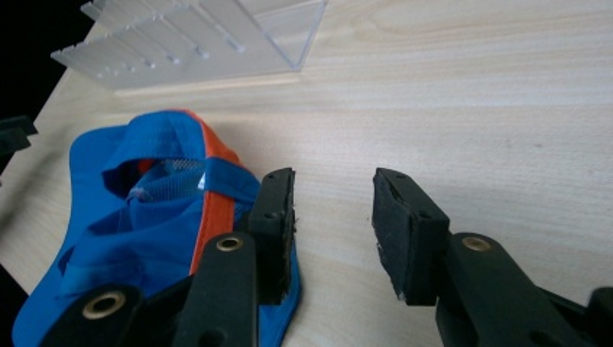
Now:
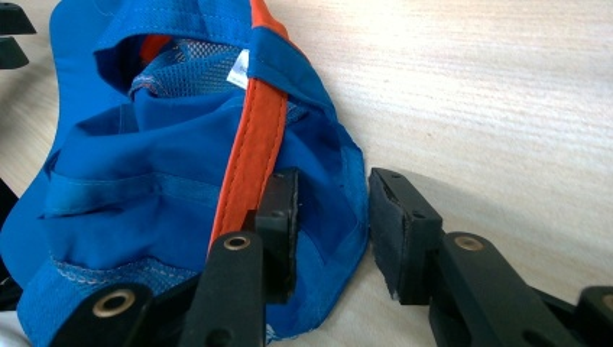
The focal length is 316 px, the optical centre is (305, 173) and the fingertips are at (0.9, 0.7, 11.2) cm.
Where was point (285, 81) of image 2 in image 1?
[232, 190]
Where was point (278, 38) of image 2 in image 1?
[225, 163]
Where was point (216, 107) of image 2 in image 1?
[184, 209]
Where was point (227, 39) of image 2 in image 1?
[197, 157]
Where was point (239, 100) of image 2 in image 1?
[200, 204]
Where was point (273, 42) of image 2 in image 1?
[221, 166]
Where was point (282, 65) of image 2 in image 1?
[229, 180]
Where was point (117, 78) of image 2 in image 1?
[119, 187]
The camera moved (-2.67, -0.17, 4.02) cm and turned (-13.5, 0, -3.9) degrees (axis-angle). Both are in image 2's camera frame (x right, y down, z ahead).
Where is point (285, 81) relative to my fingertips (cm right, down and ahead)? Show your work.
Match in image 1: (232, 190)
Lens distortion: small
Corrected for the turn = (232, 190) rotated by (13.5, 0, 3.9) degrees = (232, 110)
Parallax in x = 232 - 285 = -53 px
Pixels from centre = 232 - 305 = -73 px
Depth = (focal length · move right - pixels from centre · move ahead) / parallax = (316 · (-2.67) - (-73) · 4.02) / (-53) = (-843.72 - (-293.46)) / (-53) = -550.26 / (-53) = 10.4 cm
Right of the camera = (x - centre x) · depth / focal length = (285 - 305) · 10.4 / 316 = -0.7 cm
Down from the camera = (y - centre y) · depth / focal length = (81 - 173) · 10.4 / 316 = -3.0 cm
From the fingertips = (right, down, depth) - fingertips = (-0.7, -3.0, 10.4) - (0.9, 0.7, 11.2) = (-1.6, -3.7, -0.8) cm
Would the fingertips close on that exact spot? no
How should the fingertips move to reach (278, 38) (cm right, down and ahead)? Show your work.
Match in image 1: (225, 163)
Lens distortion: small
Corrected for the turn = (225, 163) rotated by (13.5, 0, 3.9) degrees = (225, 81)
Parallax in x = 225 - 278 = -53 px
Pixels from centre = 225 - 305 = -80 px
Depth = (focal length · move right - pixels from centre · move ahead) / parallax = (316 · (-2.67) - (-80) · 4.02) / (-53) = (-843.72 - (-321.6)) / (-53) = -522.12 / (-53) = 9.9 cm
Right of the camera = (x - centre x) · depth / focal length = (278 - 305) · 9.9 / 316 = -0.8 cm
Down from the camera = (y - centre y) · depth / focal length = (38 - 173) · 9.9 / 316 = -4.2 cm
From the fingertips = (right, down, depth) - fingertips = (-0.8, -4.2, 9.9) - (0.9, 0.7, 11.2) = (-1.7, -4.9, -1.3) cm
Would the fingertips close on that exact spot? no
